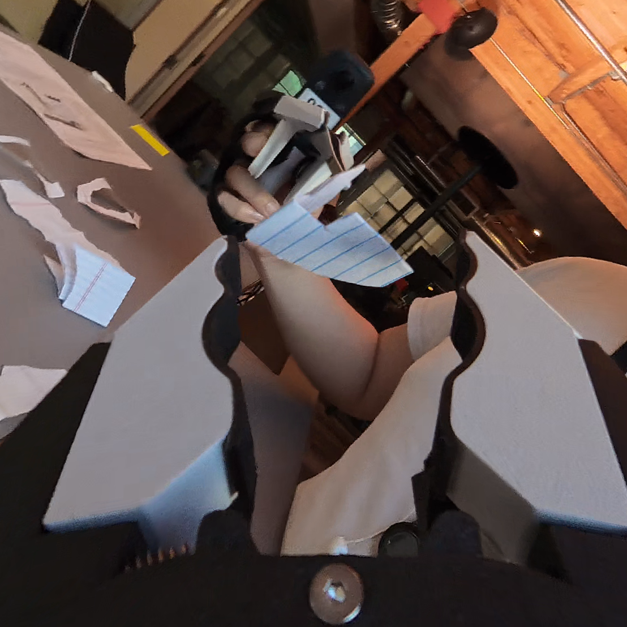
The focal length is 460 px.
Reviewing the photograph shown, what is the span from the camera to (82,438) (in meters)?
0.077

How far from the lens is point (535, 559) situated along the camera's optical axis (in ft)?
0.207

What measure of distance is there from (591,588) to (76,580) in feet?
0.201

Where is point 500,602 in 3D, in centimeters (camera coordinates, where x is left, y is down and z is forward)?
(-2.1, 3.1, 5.1)

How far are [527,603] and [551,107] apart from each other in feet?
15.502

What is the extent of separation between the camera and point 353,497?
344 mm

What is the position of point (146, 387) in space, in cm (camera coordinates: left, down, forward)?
(2.9, 1.2, 8.5)

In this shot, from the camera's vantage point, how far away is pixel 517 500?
6.3 centimetres

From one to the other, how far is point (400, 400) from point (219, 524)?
324 mm

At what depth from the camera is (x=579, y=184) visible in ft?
13.029

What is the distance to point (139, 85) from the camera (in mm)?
4073

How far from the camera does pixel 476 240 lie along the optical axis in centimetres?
11.9

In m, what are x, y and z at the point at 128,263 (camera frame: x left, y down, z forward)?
(0.186, -0.054, 0.483)

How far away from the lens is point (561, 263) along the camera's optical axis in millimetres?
413

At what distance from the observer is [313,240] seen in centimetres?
13.4
